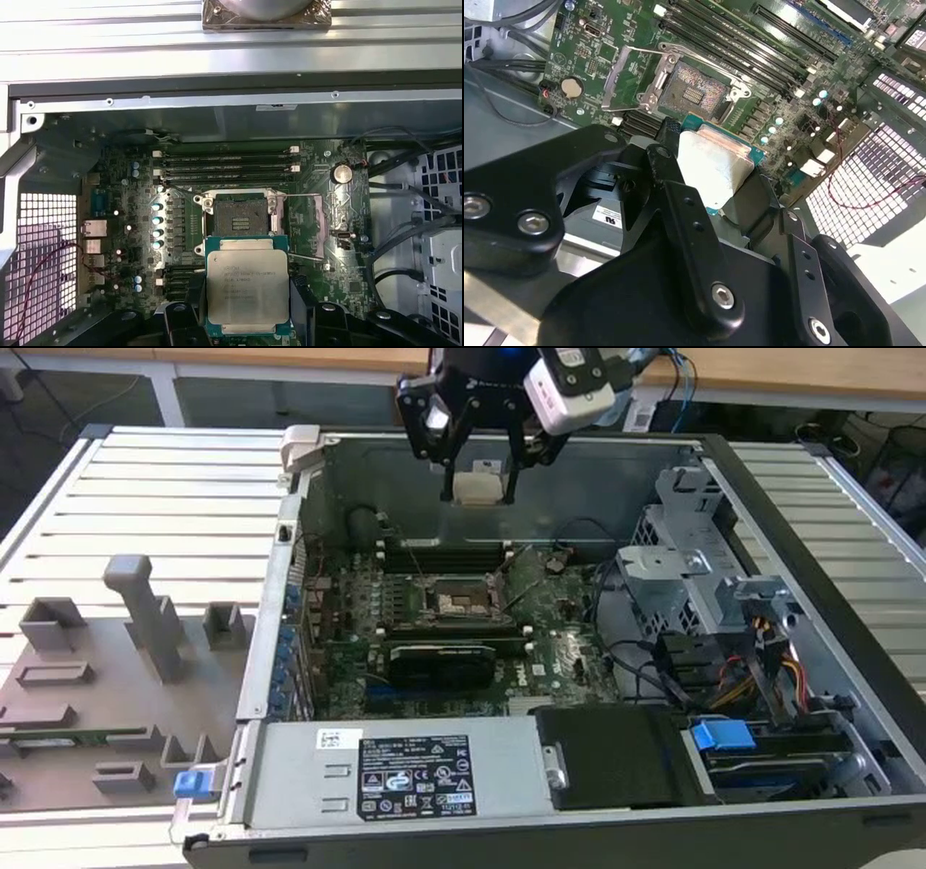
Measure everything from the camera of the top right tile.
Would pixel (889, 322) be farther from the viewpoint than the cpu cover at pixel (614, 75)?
no

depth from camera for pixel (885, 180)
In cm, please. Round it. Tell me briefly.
Around 24 cm.

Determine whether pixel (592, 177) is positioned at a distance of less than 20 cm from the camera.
yes

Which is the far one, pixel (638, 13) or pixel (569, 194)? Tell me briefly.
The farther one is pixel (638, 13).

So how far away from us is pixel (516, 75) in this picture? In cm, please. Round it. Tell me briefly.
Roughly 30 cm from the viewpoint.

